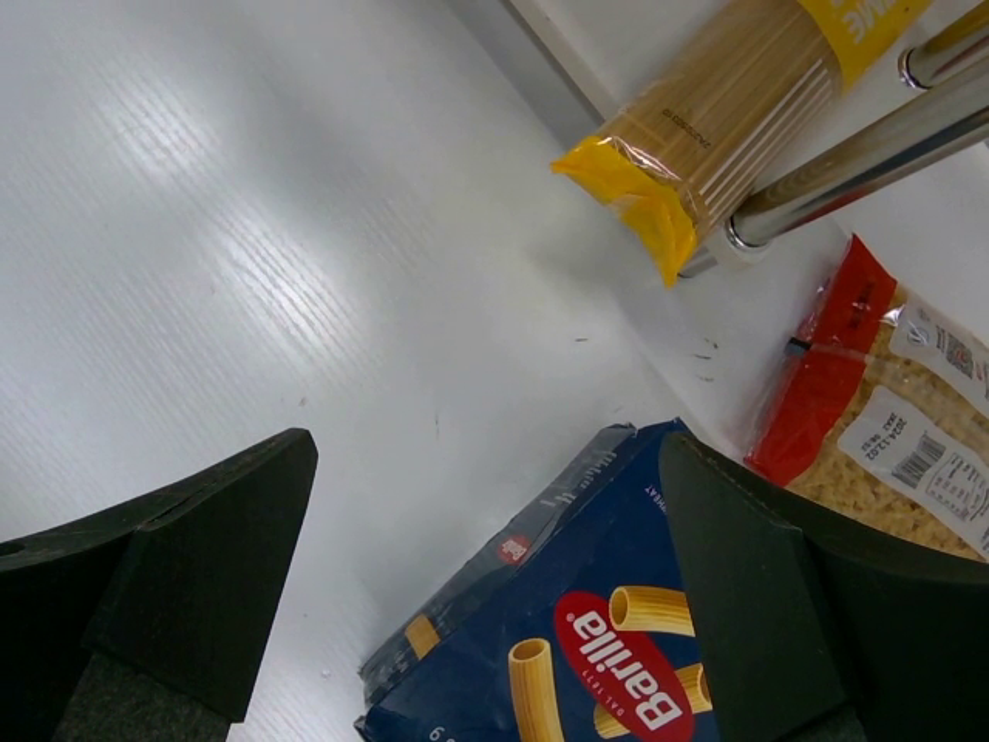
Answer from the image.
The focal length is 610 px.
[request] How far left or right should I steer the arm to line up with the dark blue carton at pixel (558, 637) in cm?
[reply] right 2.8
[request] Range to the dark blue carton in cm? Leave out the unit.
[reply] 27.0
